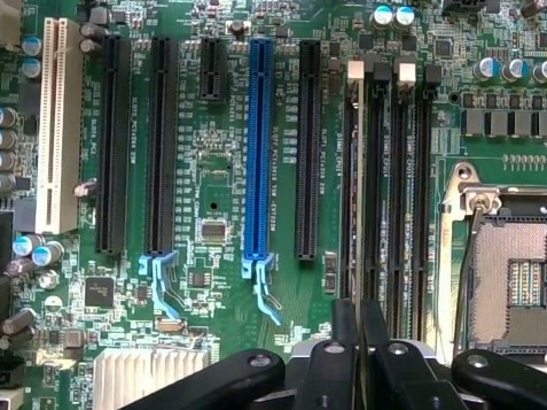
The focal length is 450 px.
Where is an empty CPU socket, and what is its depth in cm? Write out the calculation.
Position in the image: (530, 268)
Opposite edges: (524, 353), (526, 219)
Span in pixels = √((526 − 524)² + (353 − 219)²) = 134 px
Real span ≈ 5.8 cm
Depth = focal length × real span ÷ span in pixels = 450 × 5.8 ÷ 134 = 19.5 cm
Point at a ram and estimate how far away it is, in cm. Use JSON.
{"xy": [360, 209], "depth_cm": 19.2}
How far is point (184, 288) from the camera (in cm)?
19.2
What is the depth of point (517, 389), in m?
0.09
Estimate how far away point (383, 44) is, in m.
0.20
